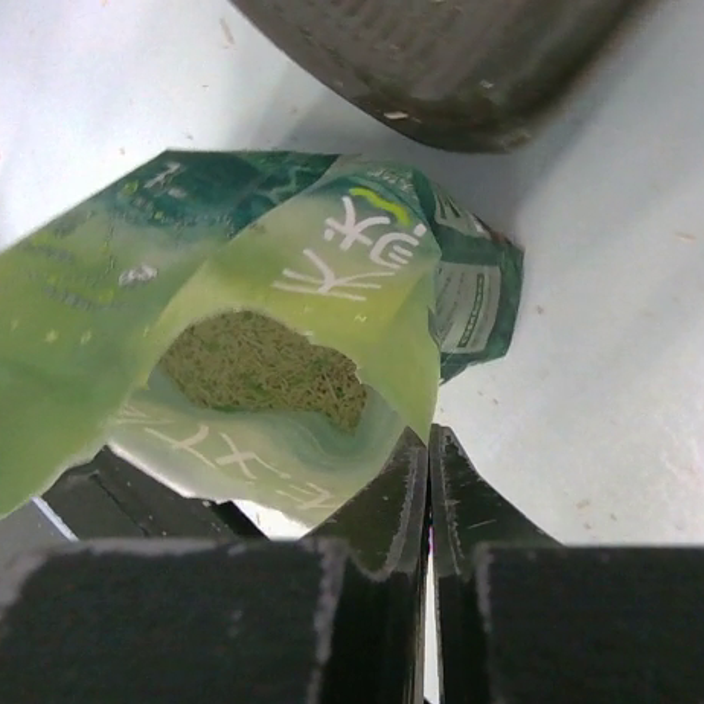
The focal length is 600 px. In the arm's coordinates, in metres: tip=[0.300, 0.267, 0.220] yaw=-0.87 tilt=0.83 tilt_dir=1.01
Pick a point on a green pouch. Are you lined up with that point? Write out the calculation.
Green pouch: pixel (348, 250)
Going straight down, the gripper lands at: (542, 356)
Gap right in the picture ≈ -0.033 m
Gap up in the picture ≈ 0.048 m
Picture right, in the arm's axes = (cos(yaw), sin(yaw)) = (cos(-0.87), sin(-0.87)) = (0.645, -0.764)
Picture up, in the arm's axes = (-sin(yaw), cos(yaw)) = (0.764, 0.645)
Move = gap right × picture right + gap up × picture up = -0.033 × (0.645, -0.764) + 0.048 × (0.764, 0.645) = (0.015, 0.056) m
Target = tip + move = (0.300, 0.267) + (0.015, 0.056) = (0.315, 0.323) m
Length of the move = √(0.015² + 0.056²) = 0.058 m
Lined up (within 0.02 m)? 0.058 ≥ 0.02, so no
